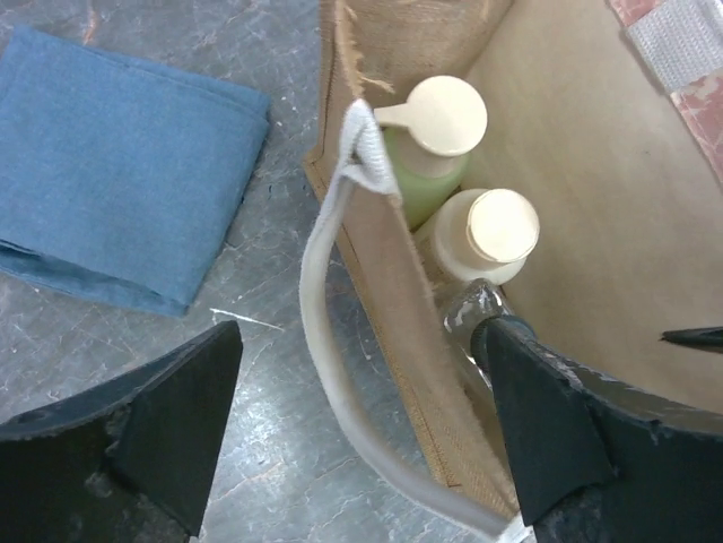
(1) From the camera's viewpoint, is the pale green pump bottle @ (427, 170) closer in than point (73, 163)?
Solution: Yes.
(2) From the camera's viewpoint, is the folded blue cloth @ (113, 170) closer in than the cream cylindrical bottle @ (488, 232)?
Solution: No.
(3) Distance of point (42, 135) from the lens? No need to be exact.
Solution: 37 cm.
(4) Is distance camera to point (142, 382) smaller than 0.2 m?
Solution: Yes.
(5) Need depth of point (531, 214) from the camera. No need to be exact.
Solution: 27 cm.
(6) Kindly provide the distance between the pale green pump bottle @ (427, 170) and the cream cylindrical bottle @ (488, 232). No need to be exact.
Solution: 5 cm.
